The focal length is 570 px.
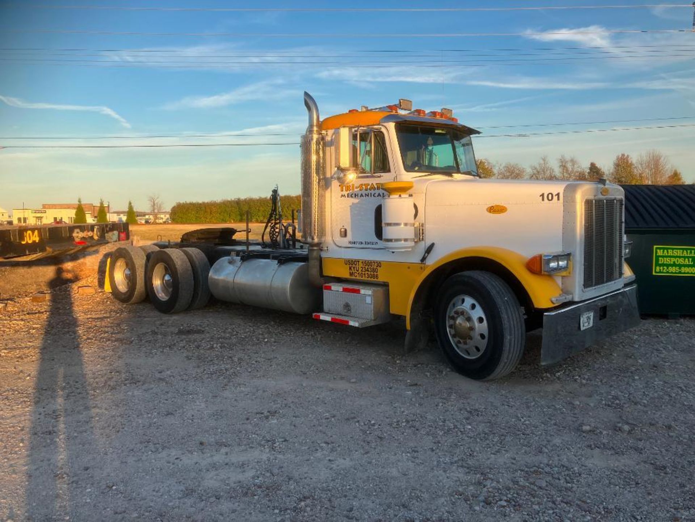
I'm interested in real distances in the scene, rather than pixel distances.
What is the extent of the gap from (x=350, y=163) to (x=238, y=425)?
334cm

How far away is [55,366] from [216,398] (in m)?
2.36

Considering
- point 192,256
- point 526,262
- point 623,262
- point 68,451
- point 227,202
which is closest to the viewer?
point 68,451

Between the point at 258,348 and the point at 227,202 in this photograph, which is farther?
the point at 227,202

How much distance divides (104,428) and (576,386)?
4.32m

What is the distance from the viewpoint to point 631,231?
8.53 metres

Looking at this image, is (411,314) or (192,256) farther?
(192,256)

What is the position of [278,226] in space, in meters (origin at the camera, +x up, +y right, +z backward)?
(0.60, -1.21, -9.88)

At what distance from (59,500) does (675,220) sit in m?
8.76

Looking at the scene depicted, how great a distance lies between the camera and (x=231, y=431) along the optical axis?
4.49 metres

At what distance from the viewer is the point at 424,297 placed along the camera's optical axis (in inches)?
244

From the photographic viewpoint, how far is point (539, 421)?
15.4 ft

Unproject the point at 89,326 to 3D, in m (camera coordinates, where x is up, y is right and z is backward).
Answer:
(-0.98, -3.87, -8.49)

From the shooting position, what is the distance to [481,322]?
5.53 m

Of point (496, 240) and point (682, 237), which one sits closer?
point (496, 240)

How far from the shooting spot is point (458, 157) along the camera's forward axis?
22.9ft

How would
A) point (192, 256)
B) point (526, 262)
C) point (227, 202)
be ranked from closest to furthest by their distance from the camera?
point (526, 262)
point (192, 256)
point (227, 202)

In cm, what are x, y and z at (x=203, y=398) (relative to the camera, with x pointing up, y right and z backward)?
(-128, -134, -525)

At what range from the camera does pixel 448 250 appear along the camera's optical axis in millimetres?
5969

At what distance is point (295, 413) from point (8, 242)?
797 cm

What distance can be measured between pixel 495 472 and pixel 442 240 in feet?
9.09

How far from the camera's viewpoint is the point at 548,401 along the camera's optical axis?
515 centimetres

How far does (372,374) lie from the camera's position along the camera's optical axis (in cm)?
602
